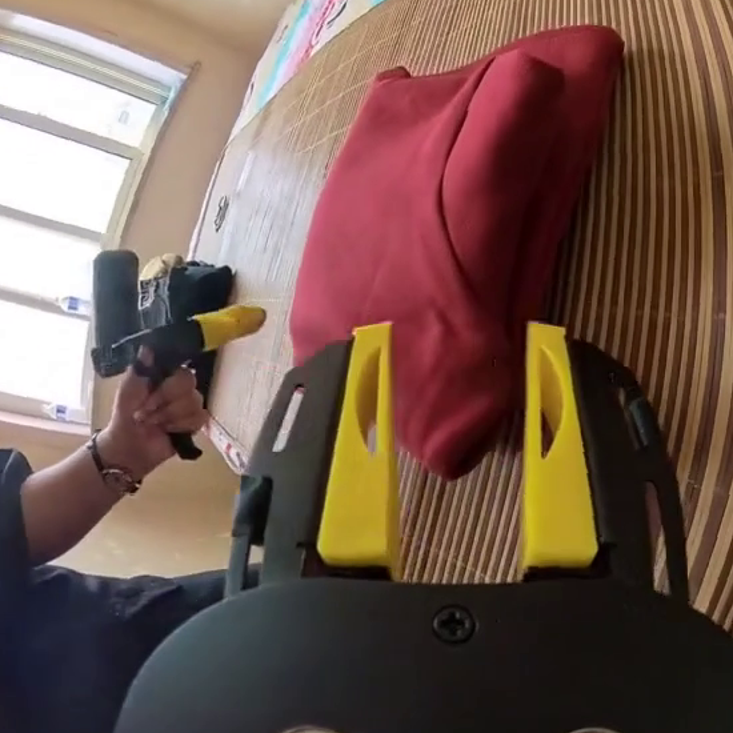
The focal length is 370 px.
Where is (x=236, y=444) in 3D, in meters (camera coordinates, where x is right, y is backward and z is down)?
(-0.216, -0.604, 0.127)

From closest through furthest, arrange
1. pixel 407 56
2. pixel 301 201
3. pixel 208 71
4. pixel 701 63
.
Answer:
1. pixel 701 63
2. pixel 407 56
3. pixel 301 201
4. pixel 208 71

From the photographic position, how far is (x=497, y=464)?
23.7cm

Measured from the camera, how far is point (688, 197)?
5.78 inches

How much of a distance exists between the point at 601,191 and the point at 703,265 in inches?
3.39

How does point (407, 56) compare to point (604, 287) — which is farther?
point (407, 56)

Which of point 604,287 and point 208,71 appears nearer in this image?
point 604,287

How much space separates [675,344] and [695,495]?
0.275ft

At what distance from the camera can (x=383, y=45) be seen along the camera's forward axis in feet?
1.55

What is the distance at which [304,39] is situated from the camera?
35.50 inches

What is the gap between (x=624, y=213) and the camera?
0.18 meters

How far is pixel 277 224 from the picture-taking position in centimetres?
63.3

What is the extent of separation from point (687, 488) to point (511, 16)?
1.514 ft

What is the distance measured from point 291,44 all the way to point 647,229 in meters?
1.42

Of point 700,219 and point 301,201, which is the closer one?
point 700,219

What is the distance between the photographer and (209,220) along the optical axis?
1.17 m

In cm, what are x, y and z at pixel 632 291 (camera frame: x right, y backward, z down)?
(15.2, -17.6, -4.3)

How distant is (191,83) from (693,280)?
229.2 centimetres

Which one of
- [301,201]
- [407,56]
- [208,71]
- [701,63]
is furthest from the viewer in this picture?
[208,71]

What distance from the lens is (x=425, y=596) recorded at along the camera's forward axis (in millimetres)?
50

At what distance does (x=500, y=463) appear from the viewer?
0.24 metres

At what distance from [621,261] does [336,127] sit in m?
0.51

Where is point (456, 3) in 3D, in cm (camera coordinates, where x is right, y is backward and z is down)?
(9.1, -35.1, -49.6)
